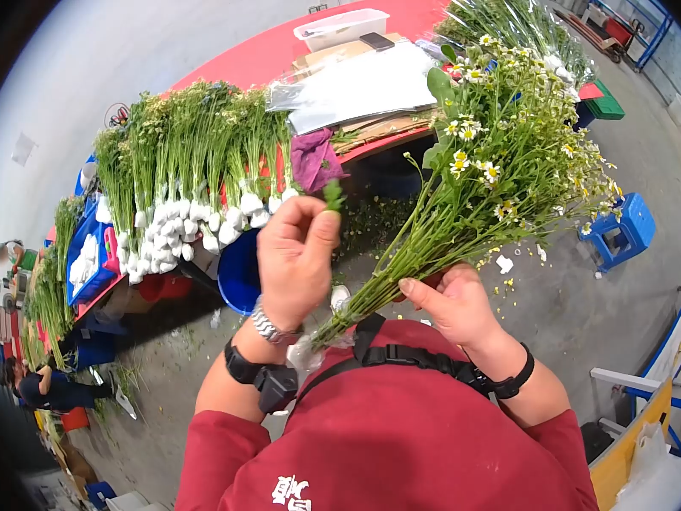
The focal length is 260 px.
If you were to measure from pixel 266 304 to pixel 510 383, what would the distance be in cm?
30.6

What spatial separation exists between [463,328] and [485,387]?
12.2cm

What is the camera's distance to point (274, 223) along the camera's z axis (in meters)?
0.235

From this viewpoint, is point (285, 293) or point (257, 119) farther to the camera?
point (257, 119)

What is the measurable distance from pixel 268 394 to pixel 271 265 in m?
0.144

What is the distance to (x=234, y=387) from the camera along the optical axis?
26.0 cm

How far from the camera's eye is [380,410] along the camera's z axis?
0.800 feet

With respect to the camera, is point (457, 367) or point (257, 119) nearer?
point (457, 367)

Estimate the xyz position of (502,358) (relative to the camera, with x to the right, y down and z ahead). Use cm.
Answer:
(18.7, 11.9, 24.5)

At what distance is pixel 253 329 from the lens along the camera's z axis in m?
0.259

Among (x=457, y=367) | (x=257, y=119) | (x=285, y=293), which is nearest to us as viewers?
(x=285, y=293)

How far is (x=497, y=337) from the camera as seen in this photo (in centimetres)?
24.7

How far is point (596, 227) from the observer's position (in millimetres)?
1221

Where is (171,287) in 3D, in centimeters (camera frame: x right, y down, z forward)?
(-115.9, 19.9, 151.8)

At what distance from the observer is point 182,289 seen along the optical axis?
5.066 feet

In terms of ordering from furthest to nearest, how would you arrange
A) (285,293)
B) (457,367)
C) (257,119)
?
(257,119), (457,367), (285,293)

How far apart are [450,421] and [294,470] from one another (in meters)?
0.166

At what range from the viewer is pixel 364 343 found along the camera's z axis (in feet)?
1.144

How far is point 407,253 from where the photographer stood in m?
0.266

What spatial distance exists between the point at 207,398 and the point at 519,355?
1.290 ft

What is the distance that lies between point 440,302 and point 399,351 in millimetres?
106

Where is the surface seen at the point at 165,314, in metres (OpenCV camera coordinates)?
(-1.359, 0.431, 1.659)
